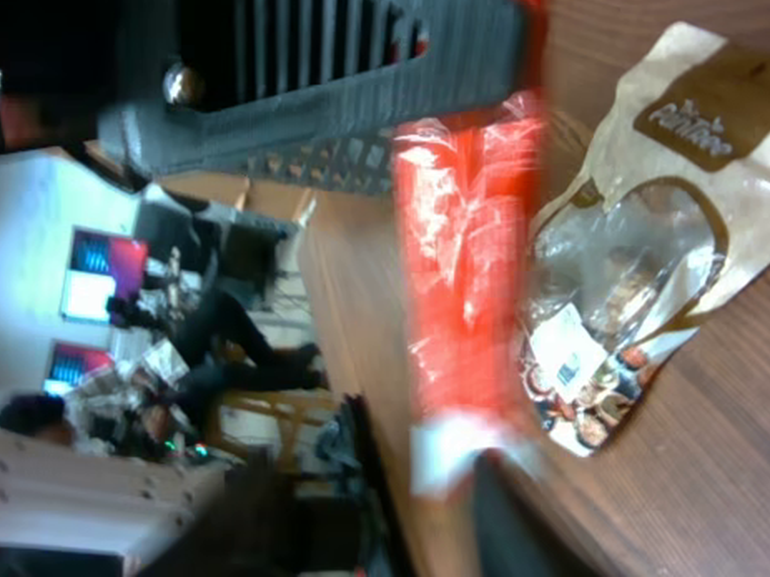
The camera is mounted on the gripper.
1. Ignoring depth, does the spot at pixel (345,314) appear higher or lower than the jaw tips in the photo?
The spot at pixel (345,314) is higher in the photo.
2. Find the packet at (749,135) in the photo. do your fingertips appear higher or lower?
In the photo, the fingertips appear lower than the packet at (749,135).
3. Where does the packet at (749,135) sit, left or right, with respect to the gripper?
From what I can see, right.
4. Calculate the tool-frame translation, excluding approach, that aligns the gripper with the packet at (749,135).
Go 17.4 centimetres to the right and 2.7 centimetres up.
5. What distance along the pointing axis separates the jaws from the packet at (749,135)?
18.5 centimetres along the approach axis.
